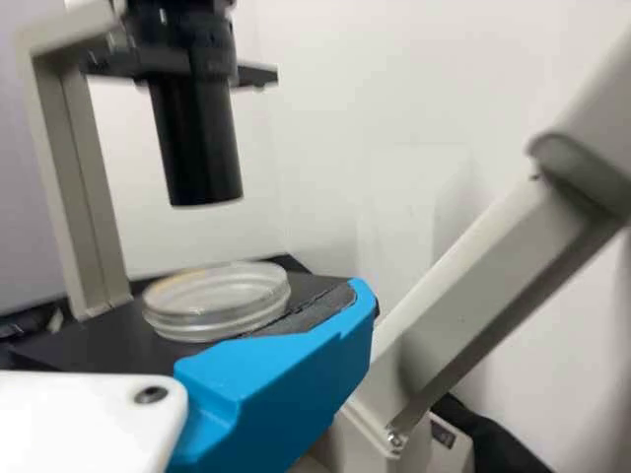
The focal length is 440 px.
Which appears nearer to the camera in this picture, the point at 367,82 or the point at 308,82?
the point at 367,82

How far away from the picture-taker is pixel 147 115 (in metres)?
1.00

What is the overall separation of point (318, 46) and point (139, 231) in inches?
24.21

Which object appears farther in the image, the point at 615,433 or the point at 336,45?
the point at 336,45

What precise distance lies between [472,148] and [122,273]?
1.025 feet

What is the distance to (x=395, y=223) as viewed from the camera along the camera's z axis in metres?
0.53

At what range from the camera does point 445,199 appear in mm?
423

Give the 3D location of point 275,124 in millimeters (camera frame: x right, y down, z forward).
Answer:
(-94, -263, 1050)

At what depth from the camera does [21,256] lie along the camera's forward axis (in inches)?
41.15

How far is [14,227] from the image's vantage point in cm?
102.9

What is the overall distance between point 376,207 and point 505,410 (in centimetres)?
27.9

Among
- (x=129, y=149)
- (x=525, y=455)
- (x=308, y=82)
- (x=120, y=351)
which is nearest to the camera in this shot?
(x=120, y=351)

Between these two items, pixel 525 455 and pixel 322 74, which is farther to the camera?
pixel 322 74

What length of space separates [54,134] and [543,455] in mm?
450

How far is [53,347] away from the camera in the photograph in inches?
10.35

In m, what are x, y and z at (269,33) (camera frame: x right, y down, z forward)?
(-0.098, -0.435, 0.958)

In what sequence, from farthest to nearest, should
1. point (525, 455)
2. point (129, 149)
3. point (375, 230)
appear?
point (129, 149) > point (375, 230) > point (525, 455)

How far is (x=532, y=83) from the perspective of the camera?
0.30 metres

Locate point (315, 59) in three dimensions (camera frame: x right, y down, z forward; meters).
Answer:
(0.001, -0.280, 0.707)

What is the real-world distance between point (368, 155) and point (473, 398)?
30.9cm

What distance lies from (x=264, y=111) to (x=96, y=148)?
782mm

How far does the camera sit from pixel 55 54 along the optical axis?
1.006ft

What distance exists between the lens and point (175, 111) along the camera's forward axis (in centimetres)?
24.5
